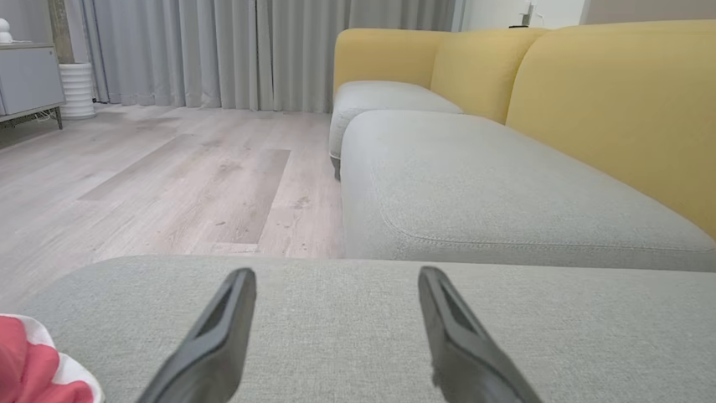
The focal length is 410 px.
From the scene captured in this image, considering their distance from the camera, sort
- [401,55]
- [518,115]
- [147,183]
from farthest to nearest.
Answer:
1. [401,55]
2. [147,183]
3. [518,115]

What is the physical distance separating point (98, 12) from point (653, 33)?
3829 mm

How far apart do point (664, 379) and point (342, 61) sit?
115.54 inches

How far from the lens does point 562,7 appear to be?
1899 mm

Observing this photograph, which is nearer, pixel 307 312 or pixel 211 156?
pixel 307 312

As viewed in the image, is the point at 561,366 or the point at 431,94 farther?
the point at 431,94

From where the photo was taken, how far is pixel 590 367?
27.4 centimetres

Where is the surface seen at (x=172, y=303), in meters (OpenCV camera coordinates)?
(-0.157, 0.086, 0.329)

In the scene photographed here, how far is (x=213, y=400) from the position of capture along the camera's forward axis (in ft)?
0.230

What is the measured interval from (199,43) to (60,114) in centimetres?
125.9

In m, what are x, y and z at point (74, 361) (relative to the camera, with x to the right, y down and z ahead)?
(-0.182, 0.102, 0.240)

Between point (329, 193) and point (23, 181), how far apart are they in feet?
4.217

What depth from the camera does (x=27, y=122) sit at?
266.2cm

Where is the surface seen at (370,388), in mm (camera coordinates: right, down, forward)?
(8, 117, 246)

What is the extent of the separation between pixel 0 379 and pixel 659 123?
1.084m

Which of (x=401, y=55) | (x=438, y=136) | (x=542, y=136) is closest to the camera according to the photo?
(x=438, y=136)

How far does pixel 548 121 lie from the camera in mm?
1312

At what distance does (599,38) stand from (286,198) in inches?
44.56

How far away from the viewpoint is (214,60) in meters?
3.544

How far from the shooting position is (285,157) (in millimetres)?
2249

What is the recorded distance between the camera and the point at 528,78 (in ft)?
4.893

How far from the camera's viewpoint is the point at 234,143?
2434mm

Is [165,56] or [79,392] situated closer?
[79,392]
